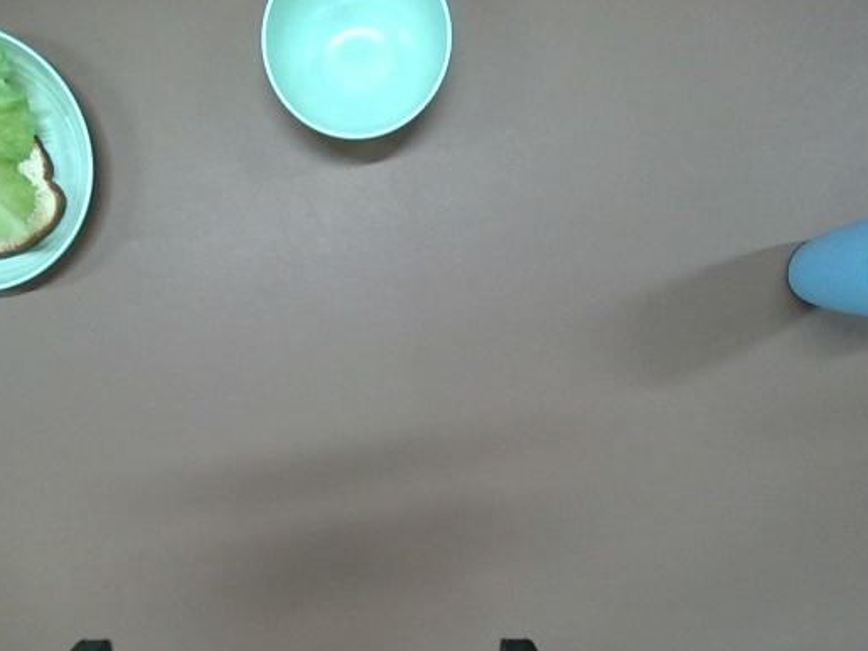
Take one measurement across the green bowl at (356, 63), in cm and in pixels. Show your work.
Real size ≈ 13.1 cm
Edge pixels: (265, 67), (447, 67)
Size in pixels = 447 - 265 = 182 px
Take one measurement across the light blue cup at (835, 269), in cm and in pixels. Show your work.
Real size ≈ 5.9 cm
Edge pixels: (835, 230), (835, 309)
Size in pixels = 309 - 230 = 79 px
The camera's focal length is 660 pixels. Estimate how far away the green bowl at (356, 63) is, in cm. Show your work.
Distance = focal length · real size / size in pixels = 660 · 13.1 / 182 = 47.5 cm
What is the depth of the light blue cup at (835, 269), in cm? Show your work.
Distance = focal length · real size / size in pixels = 660 · 5.9 / 79 = 49.3 cm
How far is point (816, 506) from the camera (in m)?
0.57
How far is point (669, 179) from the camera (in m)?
0.52
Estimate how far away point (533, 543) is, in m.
0.57
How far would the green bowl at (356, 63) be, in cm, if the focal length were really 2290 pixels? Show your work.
Distance = focal length · real size / size in pixels = 2290 · 13.1 / 182 = 164.8 cm
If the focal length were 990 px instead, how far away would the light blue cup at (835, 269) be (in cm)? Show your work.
Distance = focal length · real size / size in pixels = 990 · 5.9 / 79 = 73.9 cm
